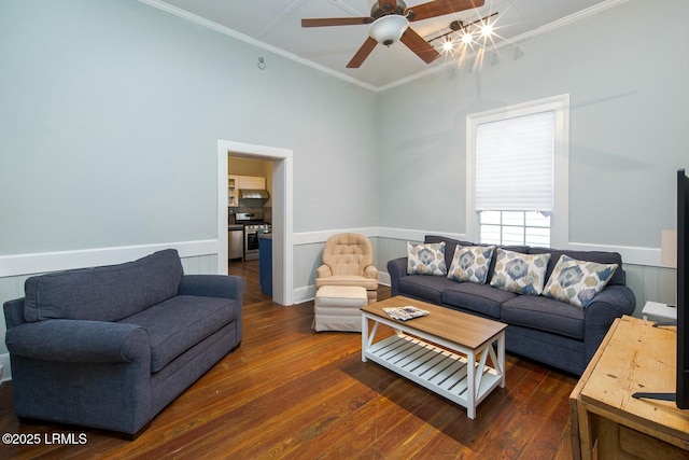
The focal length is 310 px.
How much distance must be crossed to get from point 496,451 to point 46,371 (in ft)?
8.67

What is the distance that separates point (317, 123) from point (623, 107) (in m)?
3.41

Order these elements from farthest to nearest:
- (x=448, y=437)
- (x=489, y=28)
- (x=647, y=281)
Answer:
(x=489, y=28) > (x=647, y=281) > (x=448, y=437)

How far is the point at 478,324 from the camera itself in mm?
2338

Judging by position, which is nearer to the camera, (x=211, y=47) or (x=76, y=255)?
(x=76, y=255)

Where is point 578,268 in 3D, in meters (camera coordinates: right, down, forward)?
(2.07, 0.34, 2.77)

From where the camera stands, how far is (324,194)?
459 cm

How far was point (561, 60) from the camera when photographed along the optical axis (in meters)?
3.32

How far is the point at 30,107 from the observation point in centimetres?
246

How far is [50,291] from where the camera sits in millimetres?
1953

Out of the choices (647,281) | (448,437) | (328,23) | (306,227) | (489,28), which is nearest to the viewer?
(448,437)

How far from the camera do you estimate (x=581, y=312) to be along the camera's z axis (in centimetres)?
248

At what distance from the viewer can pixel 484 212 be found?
4.09m

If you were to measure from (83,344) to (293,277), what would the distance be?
266 centimetres

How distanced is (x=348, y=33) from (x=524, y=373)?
3823 millimetres

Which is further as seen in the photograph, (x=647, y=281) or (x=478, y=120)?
(x=478, y=120)

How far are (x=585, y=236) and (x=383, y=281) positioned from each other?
110 inches

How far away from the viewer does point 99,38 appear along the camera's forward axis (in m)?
2.76

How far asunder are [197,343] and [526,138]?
3957mm

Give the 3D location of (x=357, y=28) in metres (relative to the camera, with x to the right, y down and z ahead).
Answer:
(0.15, -2.22, 3.44)

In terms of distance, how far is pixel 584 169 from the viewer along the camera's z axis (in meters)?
3.22

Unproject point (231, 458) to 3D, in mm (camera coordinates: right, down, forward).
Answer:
(-610, 1238, 1694)

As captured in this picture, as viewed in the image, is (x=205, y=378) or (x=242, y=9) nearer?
(x=205, y=378)
